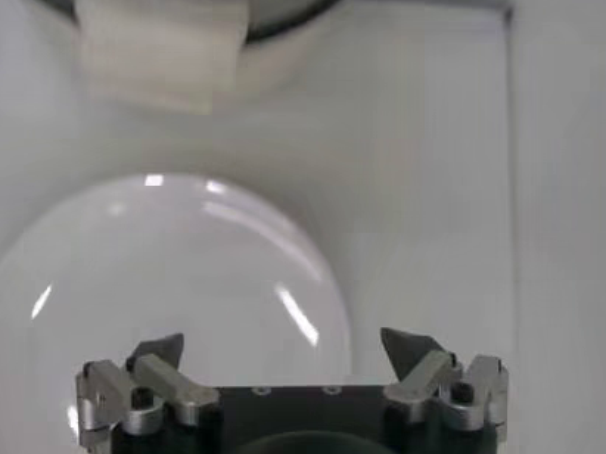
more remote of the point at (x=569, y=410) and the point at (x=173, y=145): The point at (x=569, y=410)
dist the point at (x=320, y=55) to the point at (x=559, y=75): 25.5 cm
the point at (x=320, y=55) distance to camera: 46.8 cm
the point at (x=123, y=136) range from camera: 41.7 cm
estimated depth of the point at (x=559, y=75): 52.4 cm
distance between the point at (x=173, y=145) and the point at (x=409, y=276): 25.1 cm
